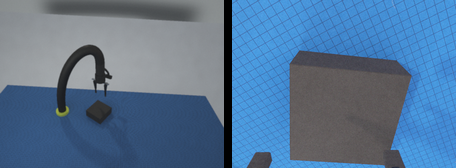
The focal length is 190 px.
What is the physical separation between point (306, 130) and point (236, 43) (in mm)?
140

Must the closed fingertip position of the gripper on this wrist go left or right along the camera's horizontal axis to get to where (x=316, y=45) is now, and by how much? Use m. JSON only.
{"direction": "left", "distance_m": 0.025}

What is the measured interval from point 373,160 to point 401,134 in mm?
81

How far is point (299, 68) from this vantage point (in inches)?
7.44

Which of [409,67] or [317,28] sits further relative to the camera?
[409,67]

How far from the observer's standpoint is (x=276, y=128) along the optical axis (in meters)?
0.288

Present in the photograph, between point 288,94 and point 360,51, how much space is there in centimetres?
11.8

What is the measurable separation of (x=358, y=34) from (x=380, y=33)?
0.093 ft

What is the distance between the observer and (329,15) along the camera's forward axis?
0.730 ft

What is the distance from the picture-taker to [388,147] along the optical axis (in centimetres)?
23.7

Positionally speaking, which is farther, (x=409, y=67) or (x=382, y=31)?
(x=409, y=67)

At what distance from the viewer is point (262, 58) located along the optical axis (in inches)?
9.50

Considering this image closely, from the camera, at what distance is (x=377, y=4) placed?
0.219 metres

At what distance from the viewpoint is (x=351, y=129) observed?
0.732ft

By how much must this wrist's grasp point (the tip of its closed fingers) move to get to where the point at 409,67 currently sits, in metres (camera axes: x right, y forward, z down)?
(0.100, 0.141, -0.067)

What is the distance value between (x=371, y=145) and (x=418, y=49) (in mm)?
140

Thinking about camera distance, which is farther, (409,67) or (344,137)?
(409,67)

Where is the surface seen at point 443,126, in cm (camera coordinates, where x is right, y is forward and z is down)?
(16.1, 29.8, 6.9)

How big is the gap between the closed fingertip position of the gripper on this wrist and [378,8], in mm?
180

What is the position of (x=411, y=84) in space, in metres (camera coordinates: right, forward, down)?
(0.097, 0.265, 0.001)

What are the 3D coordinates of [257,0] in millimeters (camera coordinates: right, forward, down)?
(-100, 213, -96)

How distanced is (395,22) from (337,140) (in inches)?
6.41

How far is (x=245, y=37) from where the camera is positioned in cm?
23.0

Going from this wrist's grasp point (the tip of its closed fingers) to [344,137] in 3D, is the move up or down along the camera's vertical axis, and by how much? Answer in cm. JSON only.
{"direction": "down", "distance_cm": 2.3}

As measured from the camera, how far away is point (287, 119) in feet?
0.923
